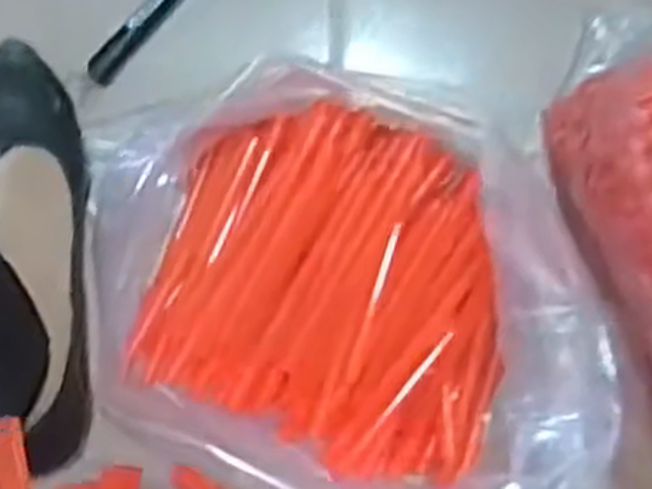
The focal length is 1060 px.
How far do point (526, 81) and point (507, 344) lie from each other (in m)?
0.184

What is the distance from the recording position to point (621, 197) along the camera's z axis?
22.13 inches

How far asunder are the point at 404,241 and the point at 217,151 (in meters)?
0.119

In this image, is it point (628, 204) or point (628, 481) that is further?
point (628, 481)

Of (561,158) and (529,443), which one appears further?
(561,158)

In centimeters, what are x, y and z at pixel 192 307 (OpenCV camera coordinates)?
(-7.3, 3.5, 58.0)

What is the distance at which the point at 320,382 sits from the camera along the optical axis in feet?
1.886

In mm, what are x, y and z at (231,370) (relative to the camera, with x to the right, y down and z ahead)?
(-51, 69, 578)

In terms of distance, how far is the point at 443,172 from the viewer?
58.2 cm

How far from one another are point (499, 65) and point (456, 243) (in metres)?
0.136

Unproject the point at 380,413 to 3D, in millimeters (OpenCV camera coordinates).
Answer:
(29, 92, 580)

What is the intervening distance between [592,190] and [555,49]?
108 millimetres

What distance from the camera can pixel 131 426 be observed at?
1.889 feet

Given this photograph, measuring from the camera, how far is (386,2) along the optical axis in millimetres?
661

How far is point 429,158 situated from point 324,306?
9.9 centimetres

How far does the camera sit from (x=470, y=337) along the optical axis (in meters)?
0.591

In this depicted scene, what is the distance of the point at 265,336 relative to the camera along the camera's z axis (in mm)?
579

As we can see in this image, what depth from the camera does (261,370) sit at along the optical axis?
1.896 ft

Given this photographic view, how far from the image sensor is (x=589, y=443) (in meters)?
0.550

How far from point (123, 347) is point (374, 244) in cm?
14.7
